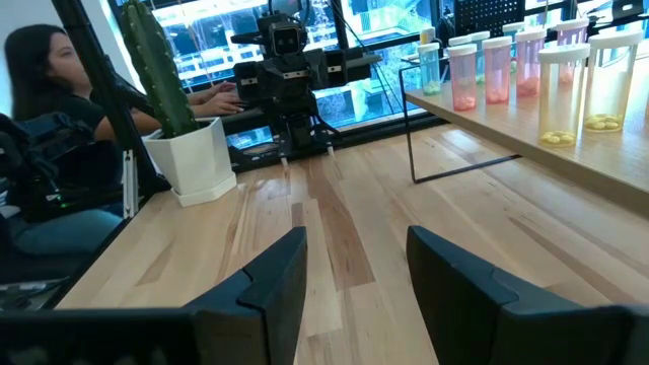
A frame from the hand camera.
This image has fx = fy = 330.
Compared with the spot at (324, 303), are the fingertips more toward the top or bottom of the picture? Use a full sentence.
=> The fingertips are closer to the top edge than the spot at (324, 303).
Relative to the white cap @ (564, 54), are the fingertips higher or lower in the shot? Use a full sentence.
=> The fingertips are lower in the shot.
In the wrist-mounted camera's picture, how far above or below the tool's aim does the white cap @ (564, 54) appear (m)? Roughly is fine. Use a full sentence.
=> According to the wrist camera, the white cap @ (564, 54) sits relative to the claw's center line at 0.06 meters up.
